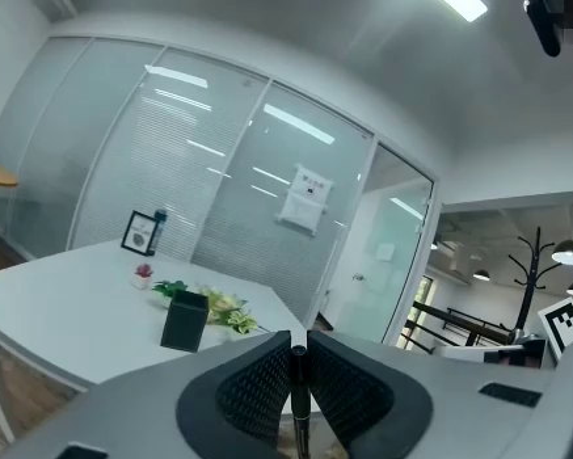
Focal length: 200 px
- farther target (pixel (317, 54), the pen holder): Pixel (317, 54)
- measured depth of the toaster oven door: No toaster oven door visible
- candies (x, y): Not in the image
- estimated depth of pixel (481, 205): 1.47 m
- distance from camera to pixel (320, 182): 1.63 m
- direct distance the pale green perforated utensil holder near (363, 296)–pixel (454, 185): Not in the image
